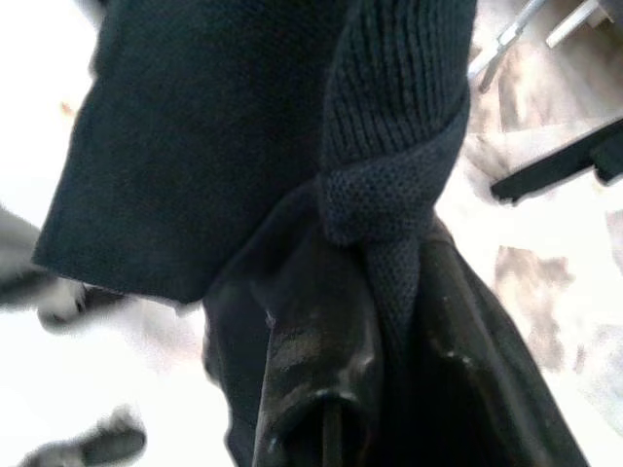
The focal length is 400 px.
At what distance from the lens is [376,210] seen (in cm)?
6.1

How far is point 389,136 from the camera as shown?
59mm

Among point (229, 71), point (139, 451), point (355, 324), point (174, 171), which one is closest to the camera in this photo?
point (355, 324)

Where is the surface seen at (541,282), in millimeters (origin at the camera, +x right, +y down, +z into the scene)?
(560, 128, 959)

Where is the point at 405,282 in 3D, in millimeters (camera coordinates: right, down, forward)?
(14, 8, 61)

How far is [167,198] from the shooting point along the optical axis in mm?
104

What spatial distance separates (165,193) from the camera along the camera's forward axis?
0.10 metres

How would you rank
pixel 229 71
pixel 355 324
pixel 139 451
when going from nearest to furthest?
pixel 355 324
pixel 229 71
pixel 139 451

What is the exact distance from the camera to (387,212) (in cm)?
6.1

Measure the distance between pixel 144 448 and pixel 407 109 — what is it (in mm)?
753

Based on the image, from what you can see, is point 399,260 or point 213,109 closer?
point 399,260

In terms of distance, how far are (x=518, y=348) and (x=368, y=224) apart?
3.0cm

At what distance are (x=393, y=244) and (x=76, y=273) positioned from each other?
0.307ft

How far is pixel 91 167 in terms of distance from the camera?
0.10 metres

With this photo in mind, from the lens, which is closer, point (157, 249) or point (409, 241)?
point (409, 241)

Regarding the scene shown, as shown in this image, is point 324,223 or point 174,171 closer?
point 324,223

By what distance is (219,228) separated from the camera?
0.11 meters

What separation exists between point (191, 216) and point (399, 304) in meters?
0.07

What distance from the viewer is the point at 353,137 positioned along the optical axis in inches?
2.38

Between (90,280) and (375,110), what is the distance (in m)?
0.10

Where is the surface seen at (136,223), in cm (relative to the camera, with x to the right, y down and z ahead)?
(-4.8, -0.2, 10.7)

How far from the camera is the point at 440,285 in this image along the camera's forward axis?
0.198 ft

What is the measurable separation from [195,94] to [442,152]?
53 millimetres
